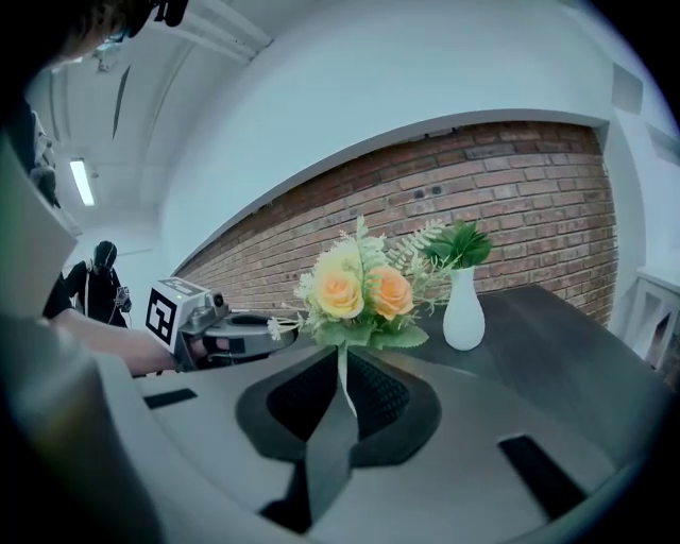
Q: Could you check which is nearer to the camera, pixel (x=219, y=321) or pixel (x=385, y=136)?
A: Pixel (x=219, y=321)
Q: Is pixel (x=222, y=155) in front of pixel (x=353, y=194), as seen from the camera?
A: No
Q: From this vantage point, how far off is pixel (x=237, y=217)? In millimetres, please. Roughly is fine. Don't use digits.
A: Nine hundred fourteen millimetres
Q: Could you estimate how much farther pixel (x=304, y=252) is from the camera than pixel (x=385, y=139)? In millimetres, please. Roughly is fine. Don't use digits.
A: Three hundred sixty-nine millimetres
